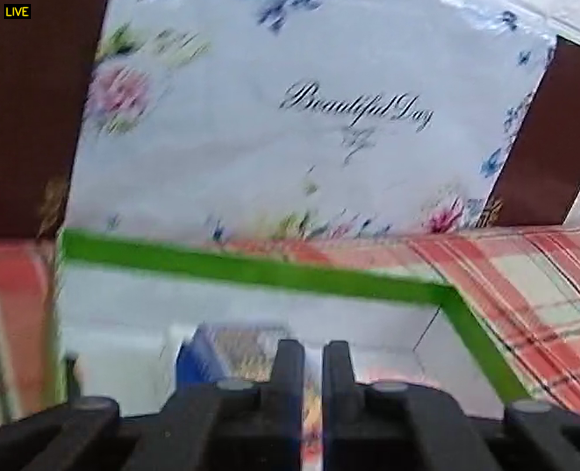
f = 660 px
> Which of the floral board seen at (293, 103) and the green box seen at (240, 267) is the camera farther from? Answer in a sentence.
That would be the floral board.
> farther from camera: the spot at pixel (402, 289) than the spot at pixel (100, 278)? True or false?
True
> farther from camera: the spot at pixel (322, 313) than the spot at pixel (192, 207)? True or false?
False
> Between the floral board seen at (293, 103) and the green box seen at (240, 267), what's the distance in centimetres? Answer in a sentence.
My estimate is 16.3 cm.
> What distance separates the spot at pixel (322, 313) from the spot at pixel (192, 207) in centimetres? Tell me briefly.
Approximately 14.3 cm.
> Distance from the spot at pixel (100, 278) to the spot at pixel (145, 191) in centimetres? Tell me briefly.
roughly 12.3 cm
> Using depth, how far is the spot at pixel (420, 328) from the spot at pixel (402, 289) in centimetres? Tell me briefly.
Just about 4.5 cm.
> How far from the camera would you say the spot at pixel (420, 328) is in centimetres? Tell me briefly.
46.6 cm or so.
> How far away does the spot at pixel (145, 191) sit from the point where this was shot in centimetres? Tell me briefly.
47.0 cm from the camera.
